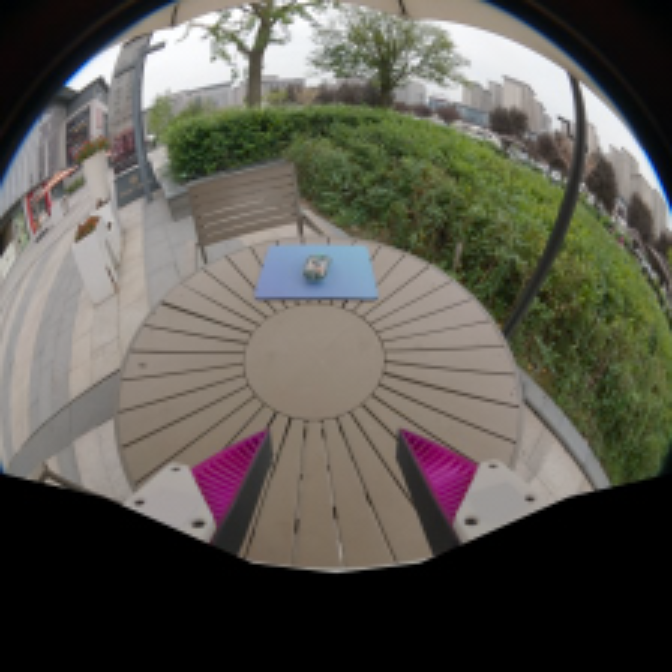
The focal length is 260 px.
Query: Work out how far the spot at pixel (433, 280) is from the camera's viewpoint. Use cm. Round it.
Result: 61 centimetres
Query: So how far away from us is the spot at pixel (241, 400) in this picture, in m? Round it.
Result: 0.40 metres
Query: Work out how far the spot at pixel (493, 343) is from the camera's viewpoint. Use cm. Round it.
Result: 49 centimetres
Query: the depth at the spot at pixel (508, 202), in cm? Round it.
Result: 141 centimetres
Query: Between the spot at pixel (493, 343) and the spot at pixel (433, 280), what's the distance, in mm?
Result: 217 millimetres
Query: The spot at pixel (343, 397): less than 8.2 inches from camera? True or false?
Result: false
